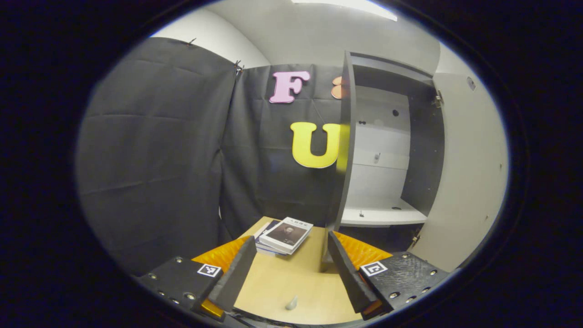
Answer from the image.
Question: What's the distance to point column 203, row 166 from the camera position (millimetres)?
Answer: 835 millimetres

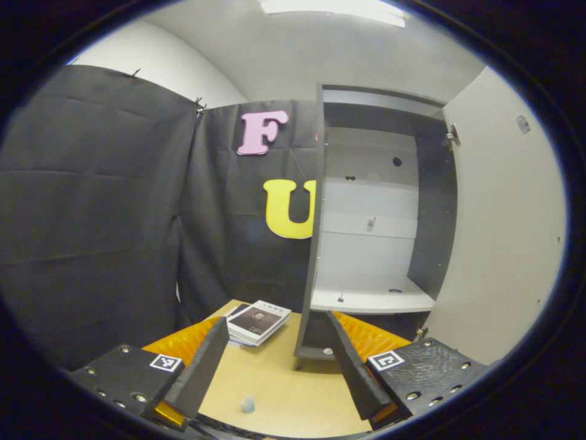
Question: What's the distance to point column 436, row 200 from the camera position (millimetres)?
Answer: 484 millimetres

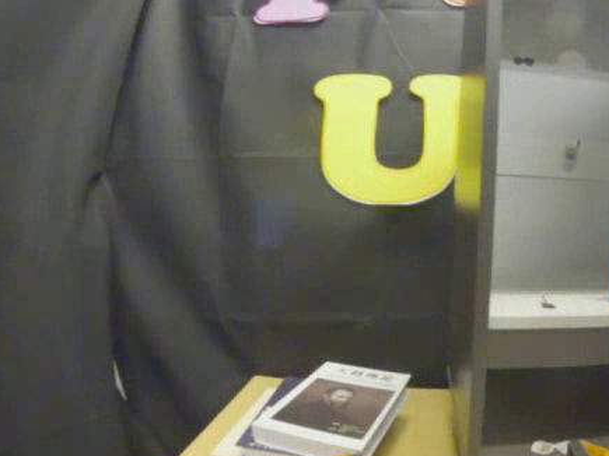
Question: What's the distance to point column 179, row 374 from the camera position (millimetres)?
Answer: 1014 millimetres

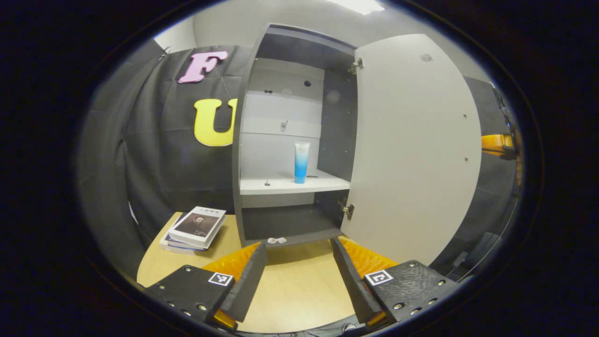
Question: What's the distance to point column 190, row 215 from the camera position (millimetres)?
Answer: 513 millimetres

